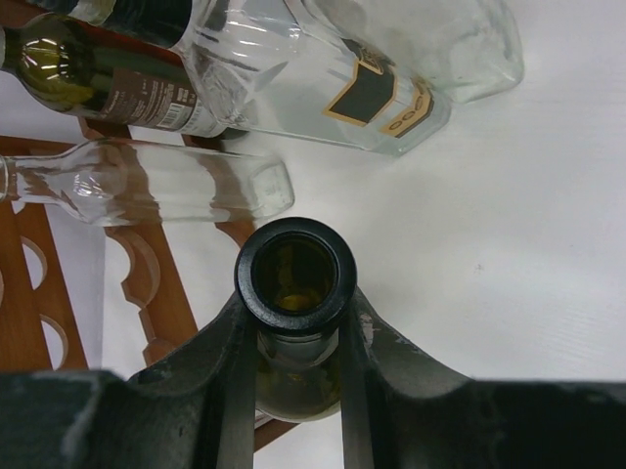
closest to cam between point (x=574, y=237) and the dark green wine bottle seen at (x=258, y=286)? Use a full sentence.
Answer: In the comparison between point (x=574, y=237) and the dark green wine bottle seen at (x=258, y=286), the closer to the camera is the dark green wine bottle seen at (x=258, y=286).
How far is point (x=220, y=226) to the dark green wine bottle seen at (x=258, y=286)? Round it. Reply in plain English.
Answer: Straight-line distance, point (x=220, y=226) to the dark green wine bottle seen at (x=258, y=286): 33 cm.
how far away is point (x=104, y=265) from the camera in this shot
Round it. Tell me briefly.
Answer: The scene depth at point (x=104, y=265) is 66 cm.
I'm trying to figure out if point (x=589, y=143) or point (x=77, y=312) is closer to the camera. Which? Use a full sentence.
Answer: Of point (x=589, y=143) and point (x=77, y=312), nearest the camera position is point (x=589, y=143).
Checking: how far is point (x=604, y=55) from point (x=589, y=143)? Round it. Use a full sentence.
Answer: Measured in 3D, the distance from point (x=604, y=55) to point (x=589, y=143) is 5 cm.
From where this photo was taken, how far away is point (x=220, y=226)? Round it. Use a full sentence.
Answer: The estimated depth of point (x=220, y=226) from the camera is 43 cm.
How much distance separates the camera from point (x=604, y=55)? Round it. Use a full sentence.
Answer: In this image, the depth of point (x=604, y=55) is roughly 27 cm.
